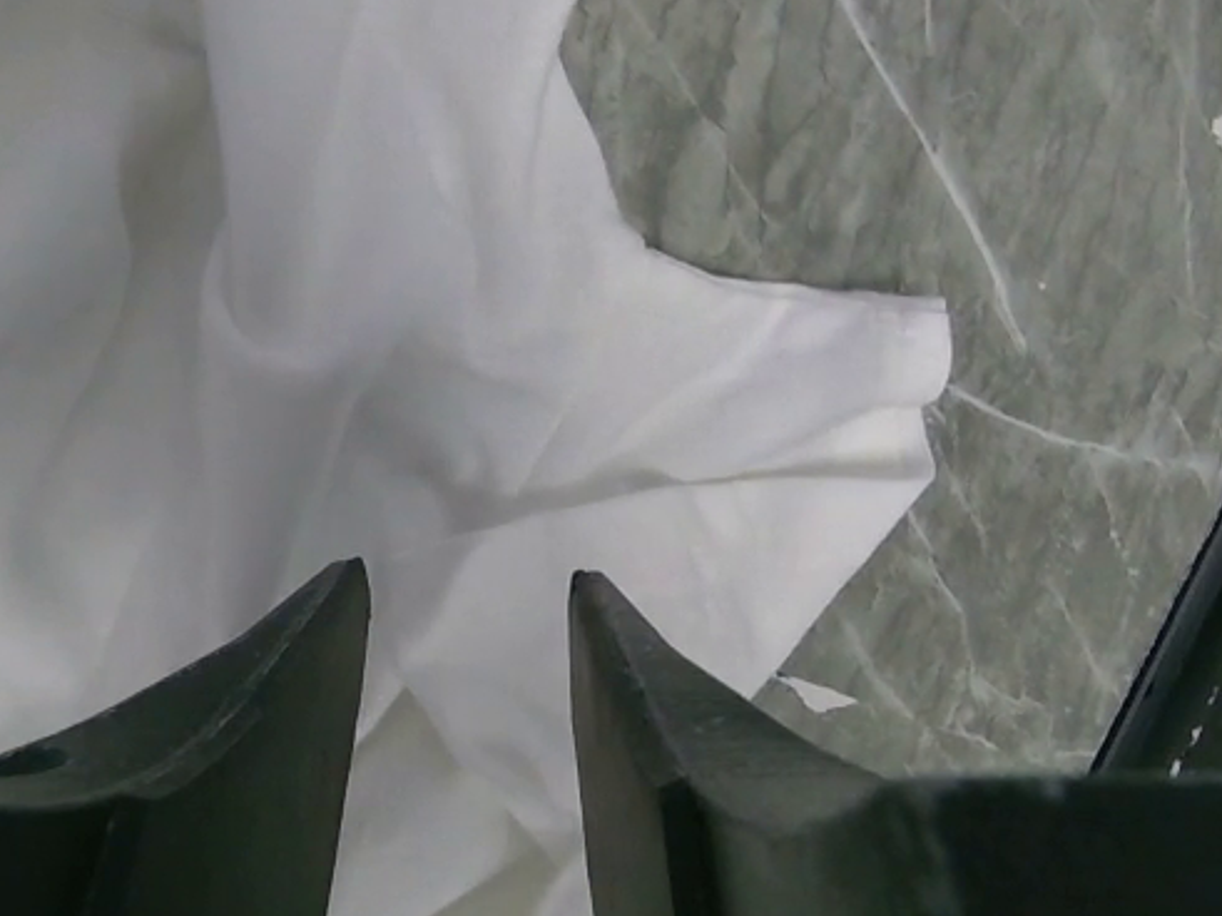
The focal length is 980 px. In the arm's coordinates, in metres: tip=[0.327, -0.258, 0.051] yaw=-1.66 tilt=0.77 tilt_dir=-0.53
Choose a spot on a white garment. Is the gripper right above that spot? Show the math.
White garment: pixel (150, 287)
Where the gripper would land: (407, 537)
Gap right in the picture ≈ -0.042 m
Gap up in the picture ≈ 0.044 m
Picture right, in the arm's axes = (cos(yaw), sin(yaw)) = (cos(-1.66), sin(-1.66)) = (-0.089, -0.996)
Picture up, in the arm's axes = (-sin(yaw), cos(yaw)) = (0.996, -0.089)
Move = gap right * picture right + gap up * picture up = -0.042 * (-0.089, -0.996) + 0.044 * (0.996, -0.089) = (0.048, 0.038) m
Target = tip + move = (0.327, -0.258) + (0.048, 0.038) = (0.375, -0.220) m
Length of the move = sqrt(0.048^2 + 0.038^2) = 0.061 m
Lined up (within 0.02 m)? 0.061 >= 0.02, so no
